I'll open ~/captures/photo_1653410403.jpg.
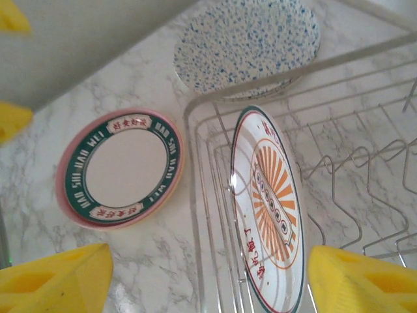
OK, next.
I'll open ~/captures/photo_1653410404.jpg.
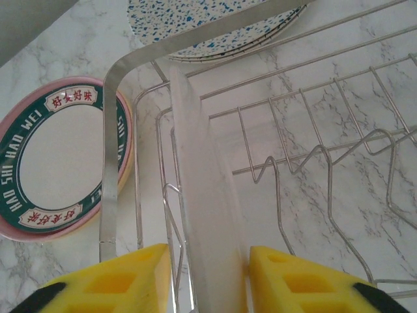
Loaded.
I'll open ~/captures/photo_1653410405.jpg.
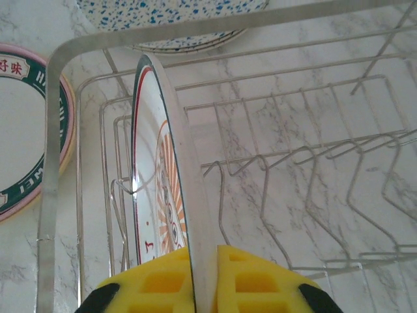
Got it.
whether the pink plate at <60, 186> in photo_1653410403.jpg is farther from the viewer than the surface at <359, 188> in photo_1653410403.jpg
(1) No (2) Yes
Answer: (2)
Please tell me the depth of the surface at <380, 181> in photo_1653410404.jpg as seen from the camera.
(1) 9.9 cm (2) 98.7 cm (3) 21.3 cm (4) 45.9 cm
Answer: (3)
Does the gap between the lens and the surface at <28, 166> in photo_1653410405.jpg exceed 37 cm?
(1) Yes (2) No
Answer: (2)
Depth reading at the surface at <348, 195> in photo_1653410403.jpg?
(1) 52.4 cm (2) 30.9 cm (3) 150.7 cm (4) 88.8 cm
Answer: (2)
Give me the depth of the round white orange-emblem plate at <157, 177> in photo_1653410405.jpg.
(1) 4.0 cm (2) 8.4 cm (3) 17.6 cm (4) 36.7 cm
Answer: (3)
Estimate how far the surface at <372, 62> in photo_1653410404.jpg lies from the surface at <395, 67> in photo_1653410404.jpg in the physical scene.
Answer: 2.0 cm
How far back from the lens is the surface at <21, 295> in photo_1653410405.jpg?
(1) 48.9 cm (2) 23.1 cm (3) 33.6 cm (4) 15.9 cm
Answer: (2)
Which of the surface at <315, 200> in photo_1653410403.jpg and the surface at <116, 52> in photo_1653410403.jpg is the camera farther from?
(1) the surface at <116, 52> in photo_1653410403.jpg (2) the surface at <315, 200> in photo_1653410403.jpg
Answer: (1)
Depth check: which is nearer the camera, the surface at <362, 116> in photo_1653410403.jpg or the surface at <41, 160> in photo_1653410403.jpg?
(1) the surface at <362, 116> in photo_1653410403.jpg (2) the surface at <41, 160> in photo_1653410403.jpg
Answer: (1)
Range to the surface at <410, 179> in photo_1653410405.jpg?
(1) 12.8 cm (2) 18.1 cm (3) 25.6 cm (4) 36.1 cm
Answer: (3)
